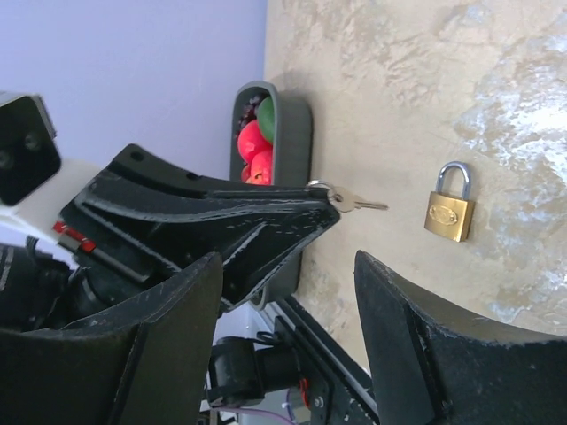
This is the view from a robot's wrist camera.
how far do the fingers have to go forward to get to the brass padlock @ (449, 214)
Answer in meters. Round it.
Approx. 0.09 m.

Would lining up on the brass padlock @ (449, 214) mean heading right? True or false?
True.

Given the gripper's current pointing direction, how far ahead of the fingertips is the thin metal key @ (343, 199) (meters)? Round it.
Approx. 0.04 m.

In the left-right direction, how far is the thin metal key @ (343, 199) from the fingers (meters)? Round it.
Right by 0.03 m.

